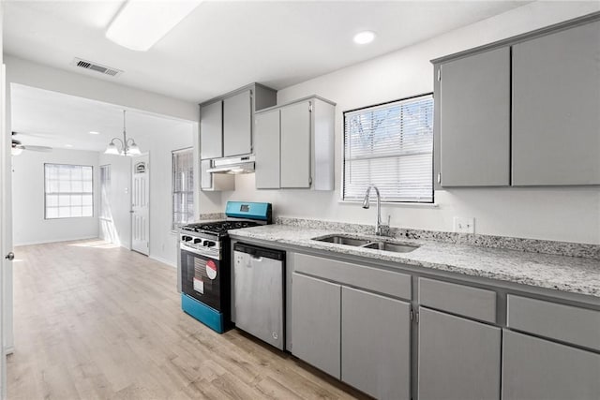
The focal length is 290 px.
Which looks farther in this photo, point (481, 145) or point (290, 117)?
point (290, 117)

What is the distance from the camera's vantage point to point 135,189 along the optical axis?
6.57 metres

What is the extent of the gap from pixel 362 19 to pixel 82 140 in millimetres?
6897

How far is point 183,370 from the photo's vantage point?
2.24 meters

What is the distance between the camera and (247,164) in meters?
3.26

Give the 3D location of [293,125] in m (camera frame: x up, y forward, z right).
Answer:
(0.71, 2.78, -0.06)

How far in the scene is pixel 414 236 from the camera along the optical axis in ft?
7.73

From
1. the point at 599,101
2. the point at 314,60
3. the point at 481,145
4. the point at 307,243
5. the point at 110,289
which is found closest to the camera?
the point at 599,101

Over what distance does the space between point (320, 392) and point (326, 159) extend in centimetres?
190

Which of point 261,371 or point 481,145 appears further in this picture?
point 261,371

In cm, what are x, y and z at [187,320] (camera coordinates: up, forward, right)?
(-129, 311, -120)

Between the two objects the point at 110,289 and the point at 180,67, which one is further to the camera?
the point at 110,289

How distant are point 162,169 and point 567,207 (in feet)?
19.1

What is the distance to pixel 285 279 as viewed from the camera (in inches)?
93.6

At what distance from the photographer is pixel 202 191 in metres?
3.99

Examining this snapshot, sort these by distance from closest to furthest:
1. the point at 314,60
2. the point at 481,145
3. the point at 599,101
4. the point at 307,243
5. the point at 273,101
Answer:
the point at 599,101 → the point at 481,145 → the point at 307,243 → the point at 314,60 → the point at 273,101

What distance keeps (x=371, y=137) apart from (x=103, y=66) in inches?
102

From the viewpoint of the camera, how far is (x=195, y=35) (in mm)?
2213

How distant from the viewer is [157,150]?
580 centimetres

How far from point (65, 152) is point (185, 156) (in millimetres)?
5106

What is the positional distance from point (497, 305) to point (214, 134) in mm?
3360

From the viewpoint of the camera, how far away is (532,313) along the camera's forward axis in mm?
1324

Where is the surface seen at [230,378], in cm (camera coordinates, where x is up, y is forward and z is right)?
(-132, 215, -51)
